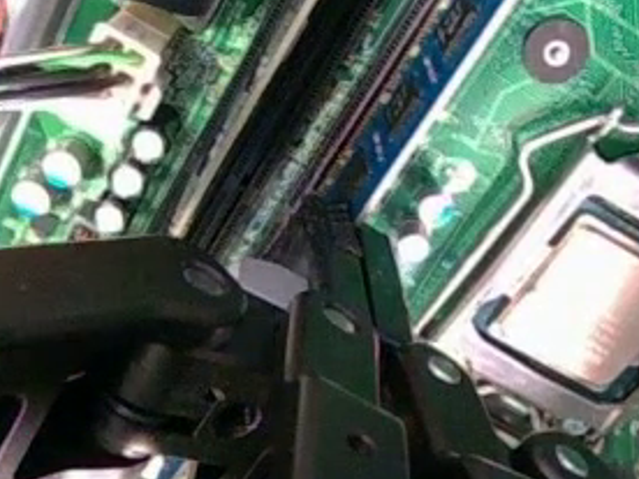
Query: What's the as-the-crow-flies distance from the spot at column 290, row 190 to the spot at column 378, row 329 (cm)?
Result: About 5.7cm.
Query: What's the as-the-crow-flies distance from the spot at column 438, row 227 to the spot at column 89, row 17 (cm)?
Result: About 8.0cm.
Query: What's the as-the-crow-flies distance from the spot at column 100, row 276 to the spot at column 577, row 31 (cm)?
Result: About 10.5cm.
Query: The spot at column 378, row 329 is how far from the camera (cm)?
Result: About 13.5cm.
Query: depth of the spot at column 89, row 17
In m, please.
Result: About 0.172m.
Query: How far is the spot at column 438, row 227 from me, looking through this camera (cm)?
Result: About 19.0cm.
